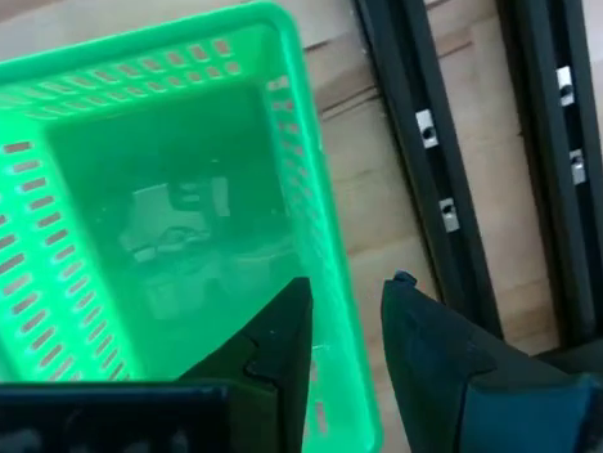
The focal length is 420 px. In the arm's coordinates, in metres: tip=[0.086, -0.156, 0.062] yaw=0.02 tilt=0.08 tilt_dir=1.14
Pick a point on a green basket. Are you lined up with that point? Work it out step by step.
Green basket: at (109, 174)
Going straight down, the gripper lands at: (342, 269)
Gap right in the image ≈ -0.091 m
Gap up in the image ≈ 0.019 m
Image right, in the arm's axes = (cos(yaw), sin(yaw)) = (cos(0.02), sin(0.02)) = (1.000, 0.020)
Image up, in the arm's axes = (-sin(yaw), cos(yaw)) = (-0.020, 1.000)
Move = gap right · image right + gap up · image up = -0.091 · (1.000, 0.020) + 0.019 · (-0.020, 1.000) = (-0.091, 0.017) m
Target = tip + move = (0.086, -0.156) + (-0.091, 0.017) = (-0.005, -0.139) m
Length of the move = √((-0.091)² + 0.017²) = 0.093 m
Lined up (within 0.02 m)? 0.093 ≥ 0.02, so no
